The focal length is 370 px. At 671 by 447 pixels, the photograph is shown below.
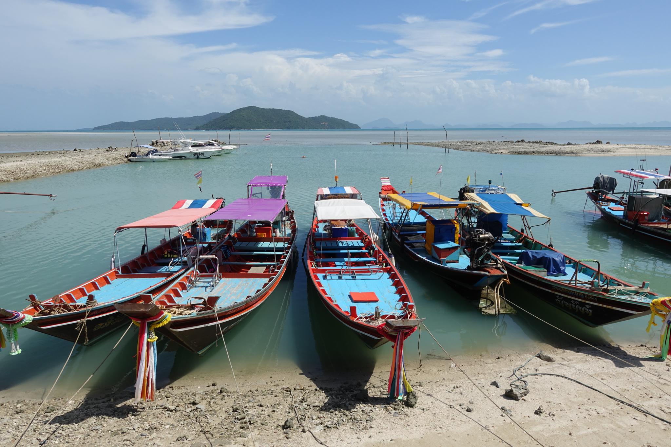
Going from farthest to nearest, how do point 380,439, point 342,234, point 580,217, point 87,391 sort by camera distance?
point 580,217, point 342,234, point 87,391, point 380,439

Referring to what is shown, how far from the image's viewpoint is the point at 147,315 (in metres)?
7.51

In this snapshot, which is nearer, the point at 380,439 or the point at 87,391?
the point at 380,439

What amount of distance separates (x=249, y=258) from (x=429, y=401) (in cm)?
896

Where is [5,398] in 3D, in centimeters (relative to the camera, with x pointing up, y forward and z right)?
(-397, 838, -748)

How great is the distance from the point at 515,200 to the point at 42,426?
54.8ft

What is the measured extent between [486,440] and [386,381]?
261 cm

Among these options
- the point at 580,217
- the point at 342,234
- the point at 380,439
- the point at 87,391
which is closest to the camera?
the point at 380,439

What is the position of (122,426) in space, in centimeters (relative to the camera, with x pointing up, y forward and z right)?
(-396, 722, -416)

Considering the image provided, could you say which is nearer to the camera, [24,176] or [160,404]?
[160,404]

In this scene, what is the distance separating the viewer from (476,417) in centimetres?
744

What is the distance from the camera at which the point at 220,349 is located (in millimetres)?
10414

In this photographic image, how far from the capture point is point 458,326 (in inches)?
462

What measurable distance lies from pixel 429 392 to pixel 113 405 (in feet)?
22.7

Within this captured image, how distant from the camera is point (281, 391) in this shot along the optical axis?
27.8 feet

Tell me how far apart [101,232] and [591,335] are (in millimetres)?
23191

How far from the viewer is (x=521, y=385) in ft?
27.3

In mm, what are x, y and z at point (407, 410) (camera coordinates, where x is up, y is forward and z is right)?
(-3888, 7684, 1501)

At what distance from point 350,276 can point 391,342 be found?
2.74 m

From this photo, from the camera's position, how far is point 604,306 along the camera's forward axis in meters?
10.2

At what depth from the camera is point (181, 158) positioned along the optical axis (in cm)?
6319

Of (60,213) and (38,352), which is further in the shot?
(60,213)

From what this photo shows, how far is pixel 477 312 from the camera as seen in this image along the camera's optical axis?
41.3ft
